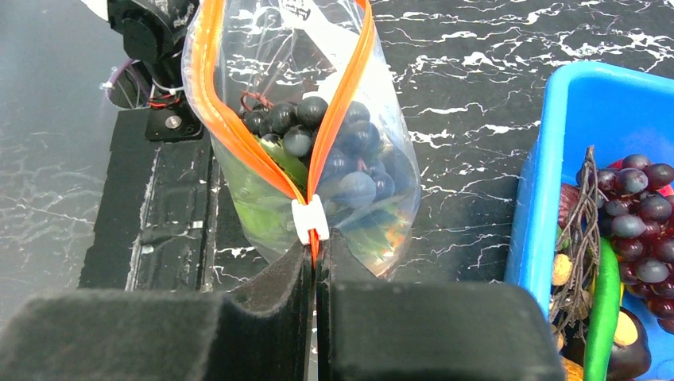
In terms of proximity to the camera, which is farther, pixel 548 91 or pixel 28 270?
pixel 28 270

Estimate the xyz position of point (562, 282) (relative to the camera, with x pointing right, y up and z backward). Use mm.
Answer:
(165, -65, -251)

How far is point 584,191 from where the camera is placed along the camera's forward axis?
268mm

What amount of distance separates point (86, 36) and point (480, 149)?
0.591 meters

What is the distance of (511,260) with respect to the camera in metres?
0.319

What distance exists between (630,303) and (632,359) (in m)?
0.087

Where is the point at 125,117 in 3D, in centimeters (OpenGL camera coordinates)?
(-27.3, 9.8, -43.9)

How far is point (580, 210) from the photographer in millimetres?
264

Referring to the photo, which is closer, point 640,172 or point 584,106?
point 640,172

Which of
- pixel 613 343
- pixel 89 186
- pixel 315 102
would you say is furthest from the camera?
pixel 89 186

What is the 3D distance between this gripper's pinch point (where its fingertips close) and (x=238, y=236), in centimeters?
23.5

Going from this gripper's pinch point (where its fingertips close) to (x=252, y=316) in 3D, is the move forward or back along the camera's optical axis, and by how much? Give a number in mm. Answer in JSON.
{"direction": "back", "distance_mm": 107}

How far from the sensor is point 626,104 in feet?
1.022

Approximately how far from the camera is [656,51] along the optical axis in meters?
0.492

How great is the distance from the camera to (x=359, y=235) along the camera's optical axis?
16.4 centimetres

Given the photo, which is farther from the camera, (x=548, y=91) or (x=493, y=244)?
(x=493, y=244)

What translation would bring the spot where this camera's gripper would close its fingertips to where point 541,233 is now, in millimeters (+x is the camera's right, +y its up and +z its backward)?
(144, -9, -79)

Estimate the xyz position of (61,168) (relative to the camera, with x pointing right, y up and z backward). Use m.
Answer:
(-0.328, 0.030, -0.405)

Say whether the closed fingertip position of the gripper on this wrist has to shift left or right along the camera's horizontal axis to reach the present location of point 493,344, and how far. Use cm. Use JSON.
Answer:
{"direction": "right", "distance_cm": 2.2}

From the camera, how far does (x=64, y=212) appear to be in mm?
377

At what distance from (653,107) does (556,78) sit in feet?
0.314

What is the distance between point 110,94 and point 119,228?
207 millimetres

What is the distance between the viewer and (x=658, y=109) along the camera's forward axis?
305mm

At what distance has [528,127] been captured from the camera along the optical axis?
16.88 inches

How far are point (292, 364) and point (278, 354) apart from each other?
2.0cm

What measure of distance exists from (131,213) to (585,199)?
43.3 centimetres

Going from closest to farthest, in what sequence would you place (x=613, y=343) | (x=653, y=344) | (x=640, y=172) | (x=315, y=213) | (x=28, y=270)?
(x=315, y=213), (x=613, y=343), (x=640, y=172), (x=653, y=344), (x=28, y=270)
